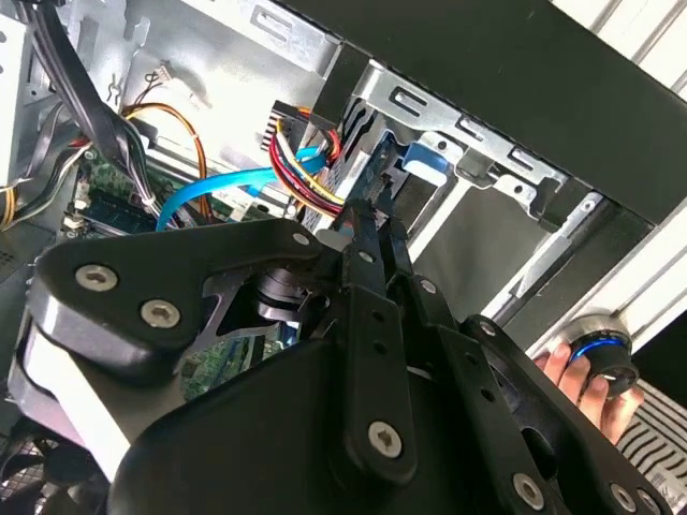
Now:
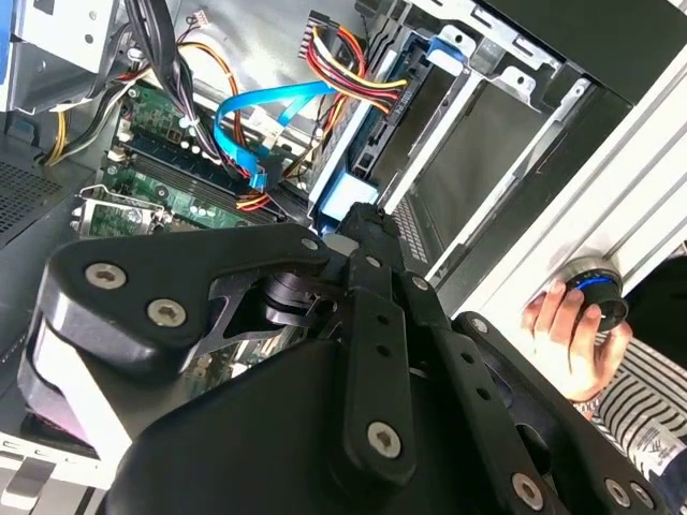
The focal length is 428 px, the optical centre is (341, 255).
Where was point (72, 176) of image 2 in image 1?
[30, 238]
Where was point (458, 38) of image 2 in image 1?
[442, 144]
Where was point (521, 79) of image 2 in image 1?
[519, 188]
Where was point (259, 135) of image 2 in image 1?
[226, 207]
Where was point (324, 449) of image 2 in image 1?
on the gripper
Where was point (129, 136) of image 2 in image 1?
[86, 203]
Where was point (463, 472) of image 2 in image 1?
on the gripper
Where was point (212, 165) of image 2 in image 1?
hidden
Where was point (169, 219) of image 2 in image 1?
hidden
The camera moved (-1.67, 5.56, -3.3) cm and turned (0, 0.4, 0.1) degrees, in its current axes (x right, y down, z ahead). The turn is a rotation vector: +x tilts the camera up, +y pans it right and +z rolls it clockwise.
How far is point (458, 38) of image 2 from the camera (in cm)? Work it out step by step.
In image 1: (442, 144)
Lens distortion: small
Without the rotation = (442, 144) rotated by (0, -0.4, -0.1) degrees = (439, 144)
Shift in y = 144 - 38 = 106 px
Pixels from centre = 144 - 255 = -111 px
Depth = (focal length * move down - pixels from centre * move ahead) / shift = (428 * 5.56 - (-111) * (-3.3)) / 106 = (2379.68 - 366.3) / 106 = 2013.38 / 106 = 19.0 cm
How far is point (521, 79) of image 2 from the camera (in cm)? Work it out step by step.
In image 1: (519, 188)
Lens distortion: small
Without the rotation = (519, 188) rotated by (0, -0.4, -0.1) degrees = (515, 188)
Shift in y = 188 - 79 = 109 px
Pixels from centre = 188 - 255 = -67 px
Depth = (focal length * move down - pixels from centre * move ahead) / shift = (428 * 5.56 - (-67) * (-3.3)) / 109 = (2379.68 - 221.1) / 109 = 2158.58 / 109 = 19.8 cm
